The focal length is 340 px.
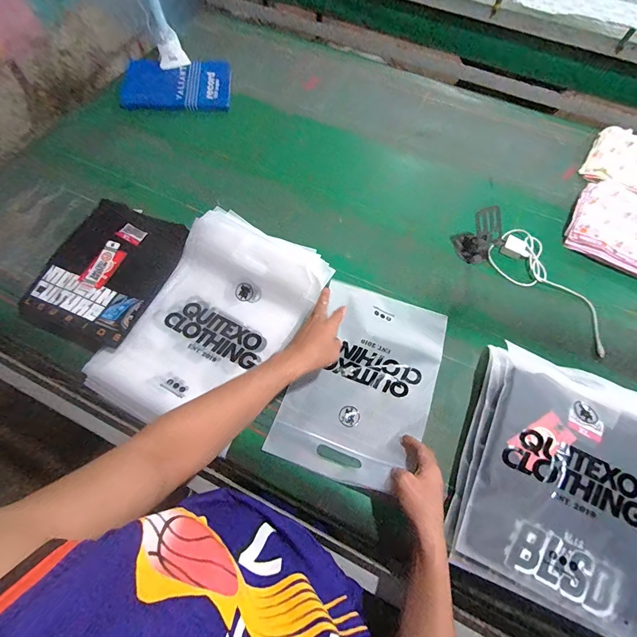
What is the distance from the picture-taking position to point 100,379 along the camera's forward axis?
591 mm

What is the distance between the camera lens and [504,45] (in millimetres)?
1381

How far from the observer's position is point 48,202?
779 mm

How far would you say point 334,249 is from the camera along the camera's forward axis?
29.47 inches

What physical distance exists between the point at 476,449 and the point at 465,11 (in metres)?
1.781

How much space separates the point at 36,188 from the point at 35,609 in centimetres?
90.8

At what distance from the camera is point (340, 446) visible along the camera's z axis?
22.81 inches

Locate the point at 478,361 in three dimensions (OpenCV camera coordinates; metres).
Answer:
(0.304, 0.081, 0.650)

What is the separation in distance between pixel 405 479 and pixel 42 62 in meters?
2.150

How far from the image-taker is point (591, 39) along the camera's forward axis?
4.406 feet

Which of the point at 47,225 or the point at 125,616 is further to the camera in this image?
the point at 47,225

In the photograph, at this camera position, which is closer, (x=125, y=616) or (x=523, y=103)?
(x=125, y=616)

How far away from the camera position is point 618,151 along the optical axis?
0.912m

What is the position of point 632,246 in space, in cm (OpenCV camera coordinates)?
(69.6, -16.0, 75.8)

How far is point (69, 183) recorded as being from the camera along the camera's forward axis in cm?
79.9

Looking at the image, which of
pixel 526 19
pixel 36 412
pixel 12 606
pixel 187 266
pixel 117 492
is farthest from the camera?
pixel 36 412

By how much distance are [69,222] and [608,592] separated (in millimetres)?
1127

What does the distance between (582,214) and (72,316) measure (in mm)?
1097

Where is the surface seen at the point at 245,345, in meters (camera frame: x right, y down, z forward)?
(-0.133, 0.049, 0.625)

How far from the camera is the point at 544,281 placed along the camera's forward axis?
2.412 feet

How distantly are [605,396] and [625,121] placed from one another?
0.905 meters

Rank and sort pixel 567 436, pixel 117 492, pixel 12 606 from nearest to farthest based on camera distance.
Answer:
pixel 12 606 < pixel 117 492 < pixel 567 436

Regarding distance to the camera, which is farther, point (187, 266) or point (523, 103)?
point (523, 103)
